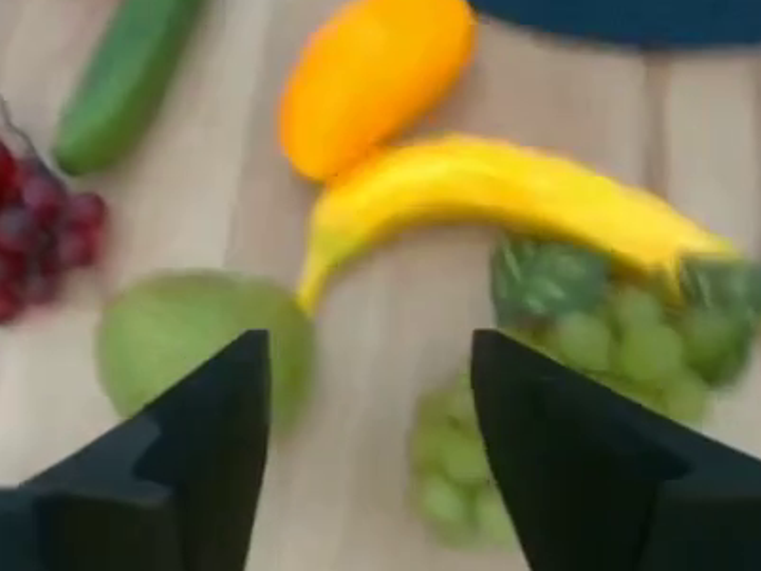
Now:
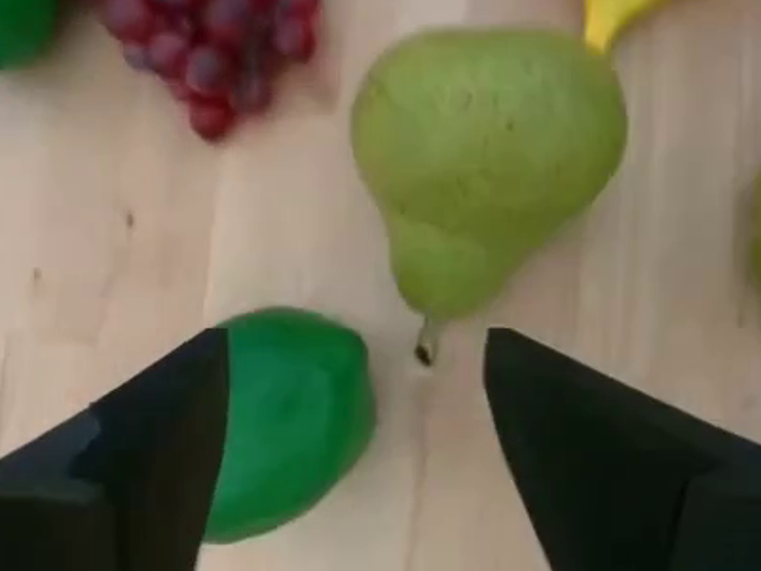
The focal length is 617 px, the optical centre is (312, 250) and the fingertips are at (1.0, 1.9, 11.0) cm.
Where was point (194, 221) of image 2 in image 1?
out of view
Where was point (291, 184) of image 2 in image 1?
[65, 371]
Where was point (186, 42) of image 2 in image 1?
out of view
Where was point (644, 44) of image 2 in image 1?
[355, 281]
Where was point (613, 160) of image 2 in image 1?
[301, 391]
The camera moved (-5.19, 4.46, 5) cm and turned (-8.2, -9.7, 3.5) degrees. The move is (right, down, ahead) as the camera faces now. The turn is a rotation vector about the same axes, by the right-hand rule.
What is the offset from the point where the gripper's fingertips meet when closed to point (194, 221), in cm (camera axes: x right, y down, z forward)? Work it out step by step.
Same point in image 1: out of view, so can't triangulate
Estimated depth ≈ 25.5 cm
Right of the camera = (x - centre x) * depth / focal length = (194 - 312) * 25.5 / 617 = -4.9 cm
Down from the camera = (y - centre y) * depth / focal length = (221 - 250) * 25.5 / 617 = -1.2 cm
From the fingertips = (right, down, depth) - fingertips = (-4.9, -1.2, 25.5) - (1.0, 1.9, 11.0) = (-5.9, -3.1, 14.5) cm
Between the fingers? no
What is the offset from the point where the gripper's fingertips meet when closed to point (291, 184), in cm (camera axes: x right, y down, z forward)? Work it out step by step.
Same point in image 1: (65, 371)
Lens distortion: small
Without the rotation = (65, 371) rotated by (8.2, 9.7, -3.5) degrees = (187, 288)
Parallax in x = 187 - 291 = -104 px
Pixels from centre = 187 - 312 = -125 px
Depth = (focal length * move right - pixels from centre * move ahead) / parallax = (617 * (-5.19) - (-125) * 5) / (-104) = (-3202.23 - (-625)) / (-104) = -2577.23 / (-104) = 24.8 cm
Right of the camera = (x - centre x) * depth / focal length = (291 - 312) * 24.8 / 617 = -0.8 cm
Down from the camera = (y - centre y) * depth / focal length = (184 - 250) * 24.8 / 617 = -2.7 cm
From the fingertips = (right, down, depth) - fingertips = (-0.8, -2.7, 24.8) - (1.0, 1.9, 11.0) = (-1.8, -4.6, 13.8) cm
Between the fingers? no
